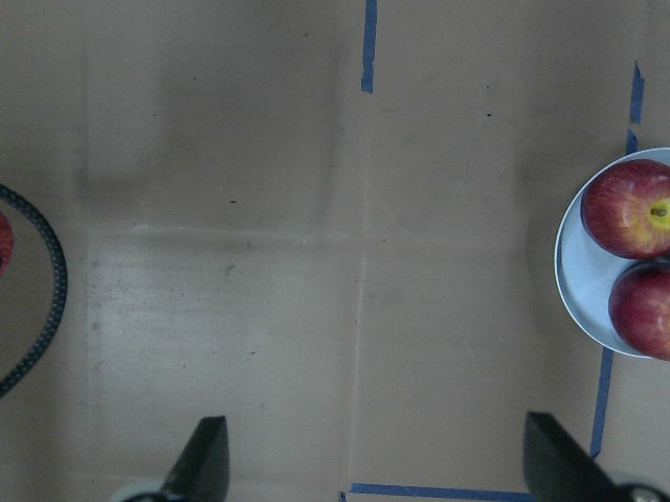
tool tip to the apple at (626, 199) along axis: 21 centimeters
planar end effector move to the plate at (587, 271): right: 21 centimeters and up: 1 centimeter
the apple at (626, 199) lateral offset relative to the gripper: right: 20 centimeters
